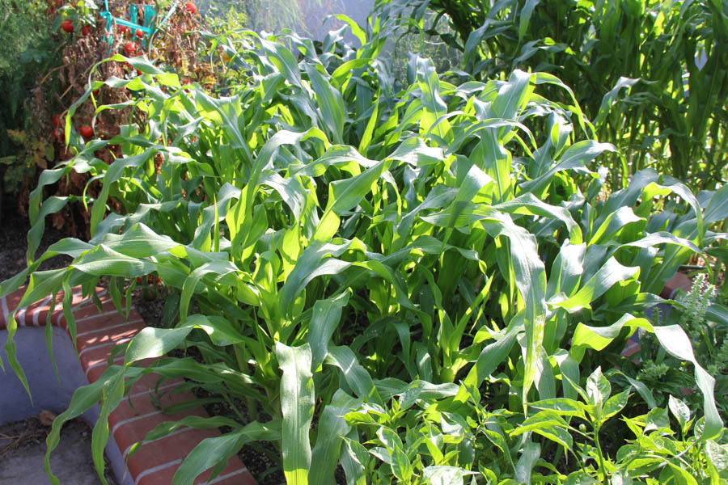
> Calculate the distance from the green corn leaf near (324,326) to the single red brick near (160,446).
56 centimetres.
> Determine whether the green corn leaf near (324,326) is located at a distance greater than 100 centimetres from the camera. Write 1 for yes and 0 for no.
1
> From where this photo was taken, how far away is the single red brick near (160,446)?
173 centimetres.
